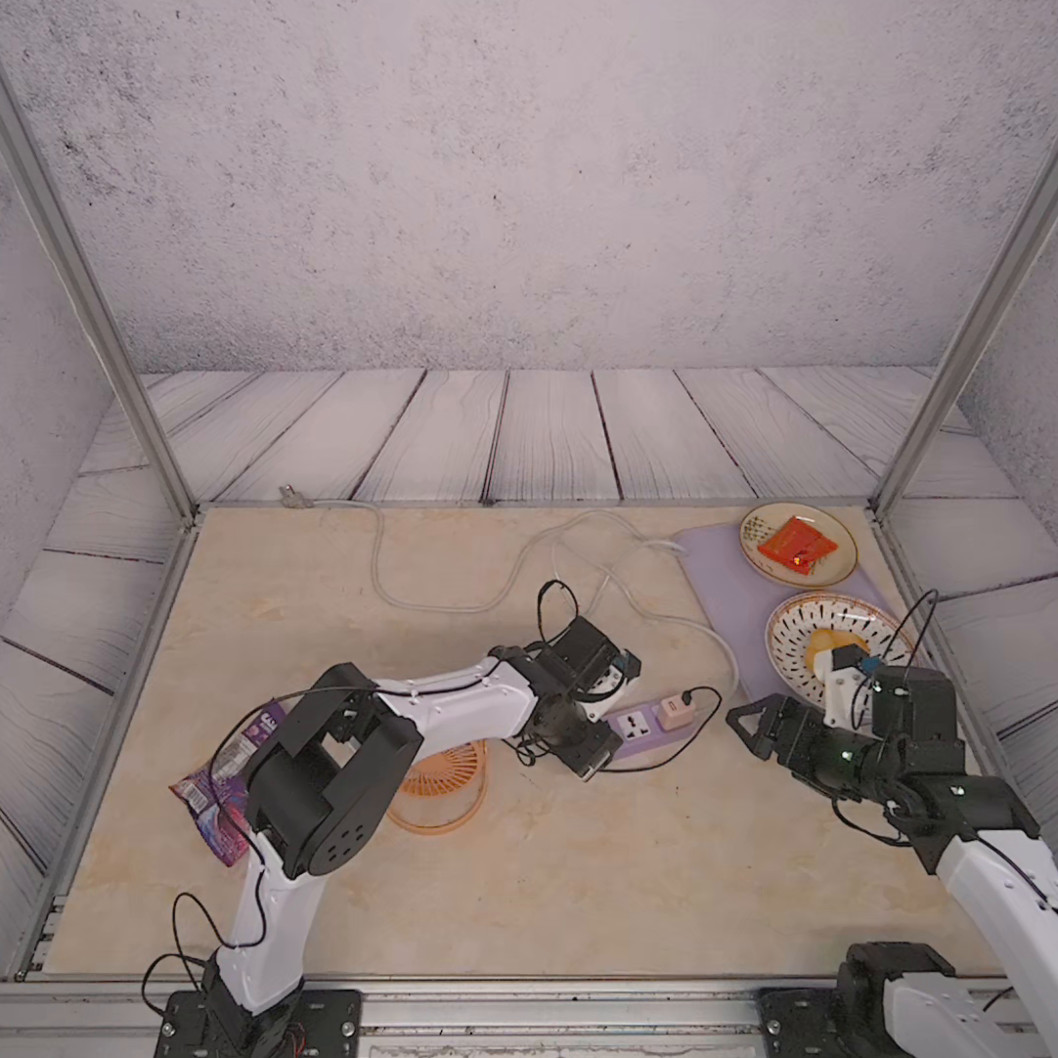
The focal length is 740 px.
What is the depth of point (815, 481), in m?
1.242
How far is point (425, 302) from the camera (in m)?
1.000
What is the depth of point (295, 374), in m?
1.086
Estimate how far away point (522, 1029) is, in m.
0.758
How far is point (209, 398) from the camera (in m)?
1.116
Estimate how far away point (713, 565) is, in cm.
115.3
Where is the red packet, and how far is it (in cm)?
(799, 543), 114.3 cm
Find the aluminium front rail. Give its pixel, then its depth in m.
(418, 1031), 0.757 m
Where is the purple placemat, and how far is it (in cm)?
(738, 601), 109.3 cm
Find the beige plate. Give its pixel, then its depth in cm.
(830, 568), 112.6 cm
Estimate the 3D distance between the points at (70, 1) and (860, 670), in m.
1.042
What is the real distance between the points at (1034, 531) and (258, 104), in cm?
105.7
